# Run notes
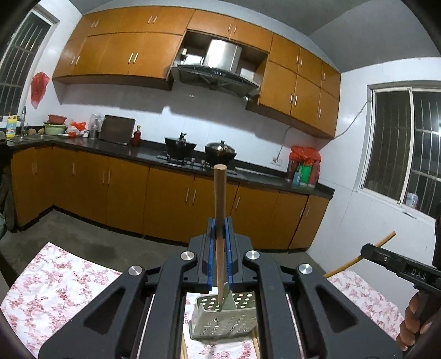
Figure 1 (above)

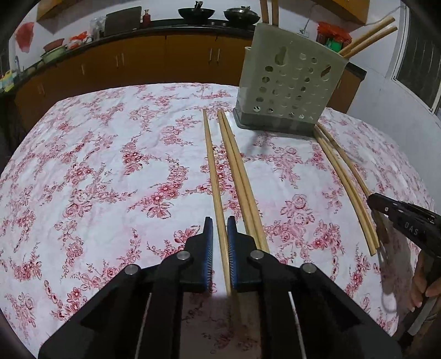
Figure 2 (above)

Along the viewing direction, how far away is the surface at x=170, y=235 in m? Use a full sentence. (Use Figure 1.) The surface at x=170, y=235 appears at a camera distance of 1.46 m.
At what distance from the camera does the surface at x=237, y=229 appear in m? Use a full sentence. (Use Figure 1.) The distance between the lens and the surface at x=237, y=229 is 1.56 m.
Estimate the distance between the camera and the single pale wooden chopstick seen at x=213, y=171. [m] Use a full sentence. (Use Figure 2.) Relative to the camera, the single pale wooden chopstick seen at x=213, y=171 sits at a depth of 0.17 m.
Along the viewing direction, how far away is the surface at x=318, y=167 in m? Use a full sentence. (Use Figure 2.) The picture puts the surface at x=318, y=167 at a depth of 0.20 m.
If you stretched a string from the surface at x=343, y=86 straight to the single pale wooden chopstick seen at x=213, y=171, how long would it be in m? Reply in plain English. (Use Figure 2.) Straight-line distance, the surface at x=343, y=86 to the single pale wooden chopstick seen at x=213, y=171: 1.90 m.
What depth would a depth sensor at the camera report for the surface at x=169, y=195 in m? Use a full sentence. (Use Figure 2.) The surface at x=169, y=195 is at a depth of 0.14 m.
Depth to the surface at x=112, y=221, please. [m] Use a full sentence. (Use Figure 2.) The surface at x=112, y=221 appears at a camera distance of 0.12 m.
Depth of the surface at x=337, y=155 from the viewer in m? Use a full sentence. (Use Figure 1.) The camera depth at the surface at x=337, y=155 is 1.69 m.
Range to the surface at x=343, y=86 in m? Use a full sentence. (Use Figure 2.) The surface at x=343, y=86 is at a depth of 1.21 m.
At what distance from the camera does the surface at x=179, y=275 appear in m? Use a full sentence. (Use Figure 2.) The distance between the camera and the surface at x=179, y=275 comes out to 0.06 m.
